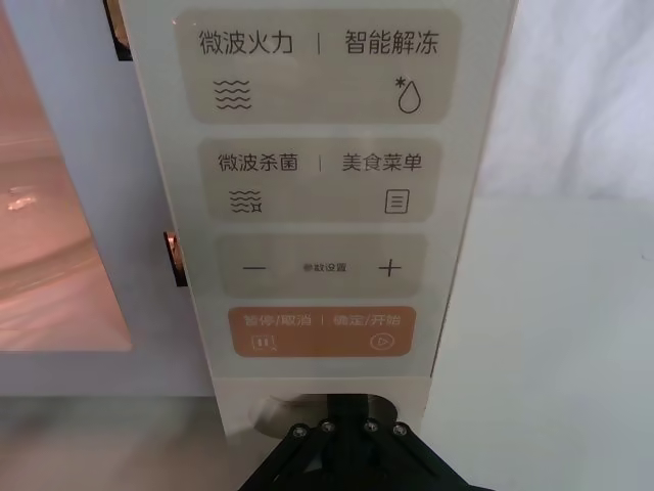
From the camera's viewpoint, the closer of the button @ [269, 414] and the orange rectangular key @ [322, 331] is the orange rectangular key.
